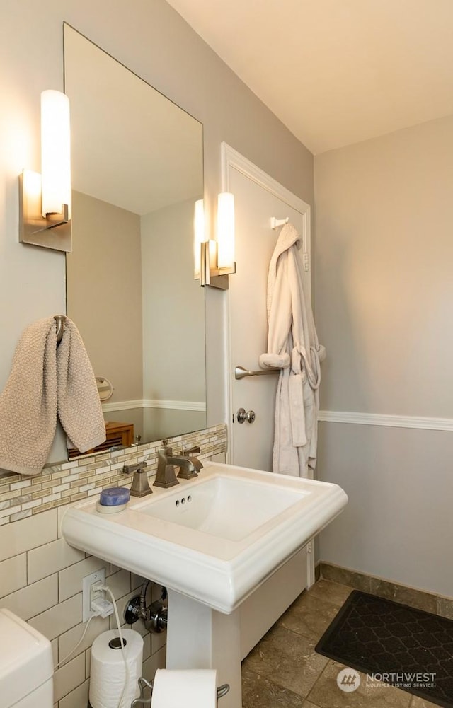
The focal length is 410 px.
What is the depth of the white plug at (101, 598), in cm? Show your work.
Edges: (101, 583), (101, 618)
Physical size ≈ 9.6 cm
Apparent size = 618 - 583 = 35 px
Distance = focal length * physical size / apparent size = 410 * 9.6 / 35 = 112.5 cm
